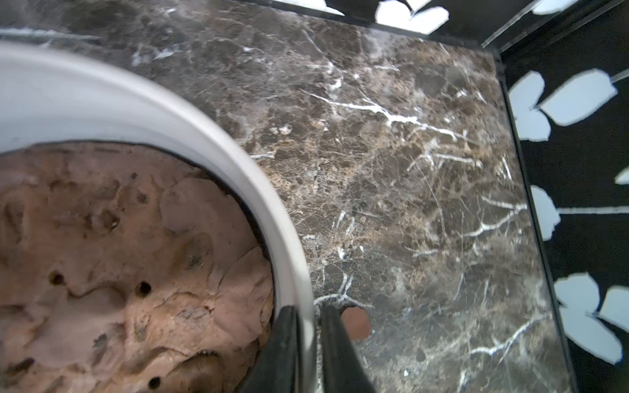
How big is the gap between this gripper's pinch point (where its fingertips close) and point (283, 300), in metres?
0.03

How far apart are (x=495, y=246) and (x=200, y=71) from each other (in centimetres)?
50.8

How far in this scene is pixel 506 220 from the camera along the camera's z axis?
38.9cm

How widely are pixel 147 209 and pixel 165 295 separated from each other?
0.158 feet

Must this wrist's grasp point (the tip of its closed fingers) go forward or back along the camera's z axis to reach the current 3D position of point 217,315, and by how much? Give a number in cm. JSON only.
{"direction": "forward", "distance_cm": 3.7}

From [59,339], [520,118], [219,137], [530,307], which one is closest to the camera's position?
[219,137]

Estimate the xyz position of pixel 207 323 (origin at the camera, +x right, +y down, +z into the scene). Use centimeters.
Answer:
(-6.0, 7.4, 13.0)

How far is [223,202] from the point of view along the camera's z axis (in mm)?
144

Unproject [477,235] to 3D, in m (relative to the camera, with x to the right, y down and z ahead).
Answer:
(0.277, 0.070, 0.362)

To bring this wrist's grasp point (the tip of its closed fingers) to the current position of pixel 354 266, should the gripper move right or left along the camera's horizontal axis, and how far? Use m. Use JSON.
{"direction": "right", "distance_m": 0.059}

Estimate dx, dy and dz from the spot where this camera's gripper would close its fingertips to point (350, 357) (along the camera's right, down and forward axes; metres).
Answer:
(0.012, -0.004, -0.030)

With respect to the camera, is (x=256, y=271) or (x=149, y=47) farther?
(x=149, y=47)

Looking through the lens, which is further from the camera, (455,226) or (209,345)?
(455,226)

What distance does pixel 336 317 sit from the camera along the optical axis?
3.30 inches

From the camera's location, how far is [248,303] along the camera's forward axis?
0.14 m

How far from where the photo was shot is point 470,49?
1.429ft

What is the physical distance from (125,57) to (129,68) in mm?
13

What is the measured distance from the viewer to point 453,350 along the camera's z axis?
31.2cm

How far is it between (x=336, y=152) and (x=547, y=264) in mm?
470

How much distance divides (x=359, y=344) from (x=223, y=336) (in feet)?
0.67

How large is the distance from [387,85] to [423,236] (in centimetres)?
22.7

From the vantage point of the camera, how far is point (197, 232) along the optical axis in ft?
0.45

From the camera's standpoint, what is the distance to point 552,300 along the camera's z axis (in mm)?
398

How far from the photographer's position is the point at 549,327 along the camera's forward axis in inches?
14.93

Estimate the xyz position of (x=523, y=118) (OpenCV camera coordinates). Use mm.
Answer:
(474, -149, 488)

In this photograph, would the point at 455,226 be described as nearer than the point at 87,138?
No

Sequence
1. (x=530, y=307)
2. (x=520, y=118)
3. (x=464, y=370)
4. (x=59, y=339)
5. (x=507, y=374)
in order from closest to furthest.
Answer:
1. (x=59, y=339)
2. (x=464, y=370)
3. (x=507, y=374)
4. (x=530, y=307)
5. (x=520, y=118)
